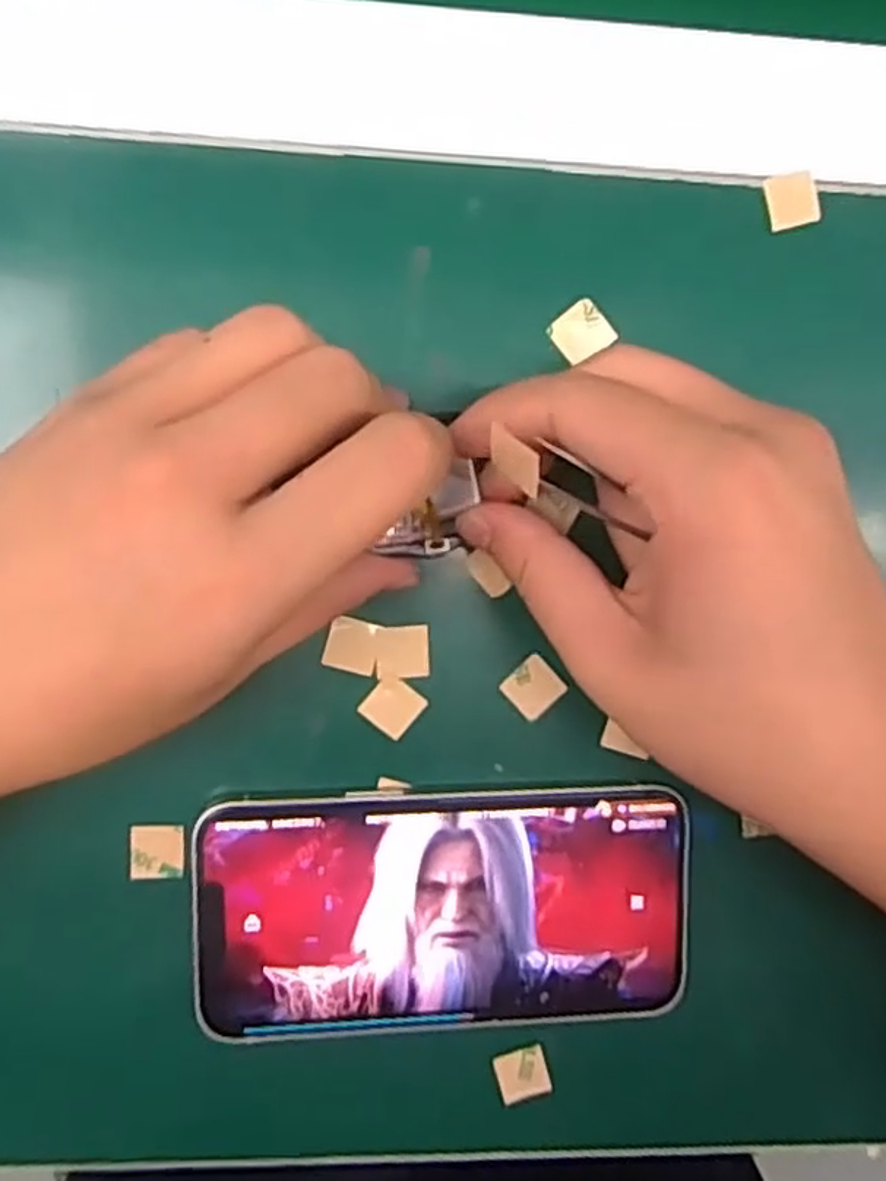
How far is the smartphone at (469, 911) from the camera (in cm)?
27.2
